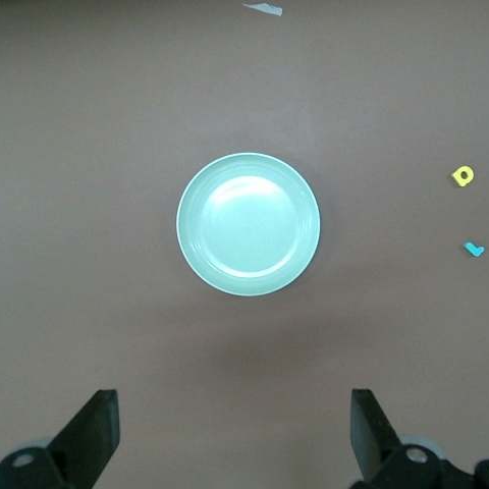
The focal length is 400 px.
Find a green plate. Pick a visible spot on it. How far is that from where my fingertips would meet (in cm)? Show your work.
Where the fingertips would meet: at (236, 398), depth ≈ 16.4 cm
Green plate: at (248, 218), depth ≈ 55.7 cm
Forward = object depth − fingertip depth = 55.7 − 16.4 = 39.3 cm
Right of the fingertips ≈ -0.8 cm
Down from the fingertips ≈ -10.5 cm
Straight-line distance = √(forward² + right² + down²) = √(39.3² + (-0.8)² + (-10.5)²) = 40.7 cm
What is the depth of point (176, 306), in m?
0.582
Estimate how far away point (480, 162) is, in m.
0.557
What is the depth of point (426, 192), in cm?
56.2
